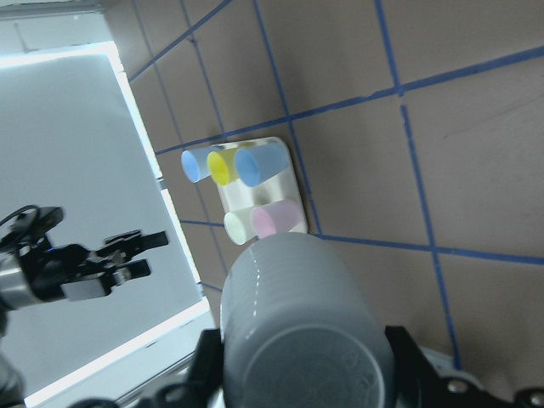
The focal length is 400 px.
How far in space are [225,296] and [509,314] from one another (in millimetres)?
504

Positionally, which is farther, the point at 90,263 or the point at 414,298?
the point at 414,298

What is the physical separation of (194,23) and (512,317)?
0.813 meters

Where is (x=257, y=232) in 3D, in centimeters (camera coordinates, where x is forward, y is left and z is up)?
(80.5, 3.2, -5.8)

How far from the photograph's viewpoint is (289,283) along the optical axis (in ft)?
0.449

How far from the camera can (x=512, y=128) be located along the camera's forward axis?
44.4cm

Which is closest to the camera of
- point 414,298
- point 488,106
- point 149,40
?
point 488,106

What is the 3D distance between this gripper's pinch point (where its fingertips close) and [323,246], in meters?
0.043

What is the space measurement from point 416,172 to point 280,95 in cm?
29.8

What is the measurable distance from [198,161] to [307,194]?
0.932 ft

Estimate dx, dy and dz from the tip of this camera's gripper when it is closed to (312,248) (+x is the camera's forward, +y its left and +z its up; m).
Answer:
(0.010, -0.005, 0.038)

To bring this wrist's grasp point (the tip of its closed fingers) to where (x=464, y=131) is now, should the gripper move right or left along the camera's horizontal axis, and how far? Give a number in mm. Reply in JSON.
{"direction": "right", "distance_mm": 224}

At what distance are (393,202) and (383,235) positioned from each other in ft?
0.223

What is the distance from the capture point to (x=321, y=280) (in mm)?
138

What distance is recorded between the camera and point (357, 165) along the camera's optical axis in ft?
2.111

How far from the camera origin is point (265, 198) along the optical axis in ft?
2.912

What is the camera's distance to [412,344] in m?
0.135

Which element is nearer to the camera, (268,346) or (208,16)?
(268,346)

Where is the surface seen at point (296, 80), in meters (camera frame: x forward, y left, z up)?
(0.684, -0.039, 0.214)

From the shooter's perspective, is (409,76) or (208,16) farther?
(208,16)

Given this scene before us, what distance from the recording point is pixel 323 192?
0.732 m

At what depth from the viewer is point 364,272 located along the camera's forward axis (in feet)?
2.365

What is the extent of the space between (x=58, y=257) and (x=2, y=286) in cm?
6.7

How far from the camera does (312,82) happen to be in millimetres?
656

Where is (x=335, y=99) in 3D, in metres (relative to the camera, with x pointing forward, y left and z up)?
(0.631, -0.098, 0.168)

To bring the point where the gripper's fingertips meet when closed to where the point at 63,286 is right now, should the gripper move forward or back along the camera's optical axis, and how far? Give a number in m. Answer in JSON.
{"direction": "forward", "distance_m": 0.293}

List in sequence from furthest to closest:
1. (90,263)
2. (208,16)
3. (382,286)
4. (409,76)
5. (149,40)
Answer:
(149,40) → (208,16) → (382,286) → (409,76) → (90,263)
